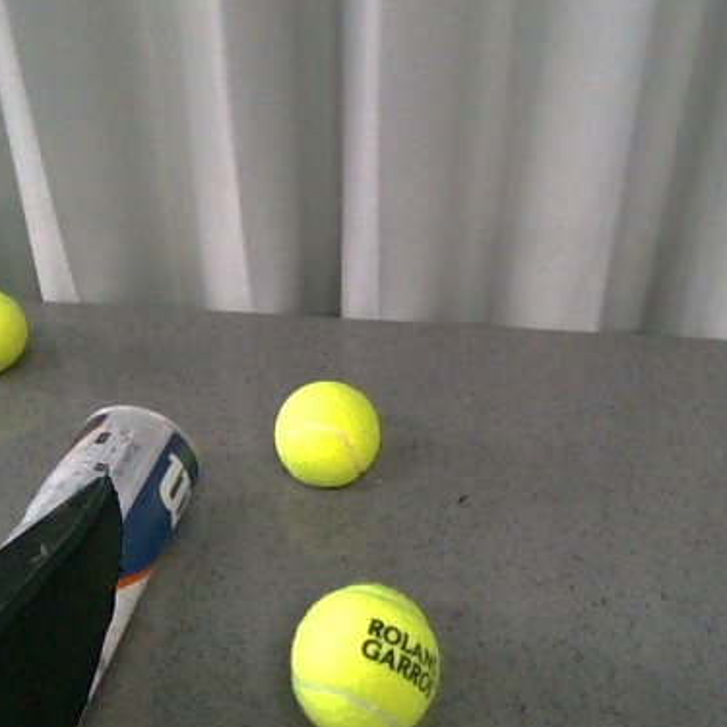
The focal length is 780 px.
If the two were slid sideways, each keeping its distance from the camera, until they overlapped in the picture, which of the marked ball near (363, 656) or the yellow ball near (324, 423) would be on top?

the marked ball

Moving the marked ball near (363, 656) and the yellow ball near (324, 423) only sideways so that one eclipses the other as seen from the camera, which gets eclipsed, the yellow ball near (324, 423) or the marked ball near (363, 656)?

the yellow ball

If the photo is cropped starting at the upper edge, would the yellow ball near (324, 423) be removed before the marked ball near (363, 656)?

yes

